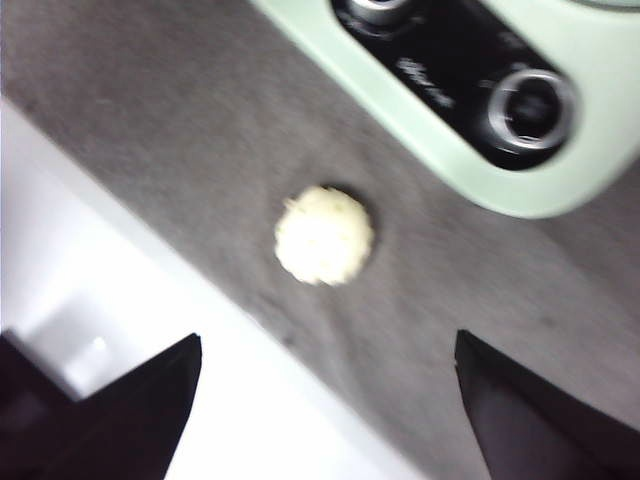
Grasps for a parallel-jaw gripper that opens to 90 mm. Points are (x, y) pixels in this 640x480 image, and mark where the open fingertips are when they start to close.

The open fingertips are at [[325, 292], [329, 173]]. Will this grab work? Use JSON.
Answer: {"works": true}

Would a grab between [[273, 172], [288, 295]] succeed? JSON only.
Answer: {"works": false, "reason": "slips"}

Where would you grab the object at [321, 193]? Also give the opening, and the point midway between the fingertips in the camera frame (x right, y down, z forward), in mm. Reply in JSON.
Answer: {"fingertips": [[284, 189], [369, 279]], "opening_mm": 75, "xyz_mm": [0, -3, 274]}

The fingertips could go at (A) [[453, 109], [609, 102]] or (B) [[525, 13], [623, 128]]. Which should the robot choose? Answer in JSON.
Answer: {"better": "A", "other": "misses"}

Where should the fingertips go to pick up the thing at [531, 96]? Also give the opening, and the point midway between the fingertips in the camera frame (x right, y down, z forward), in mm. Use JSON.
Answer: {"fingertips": [[501, 54], [547, 172]], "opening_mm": 57, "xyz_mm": [89, -56, 204]}

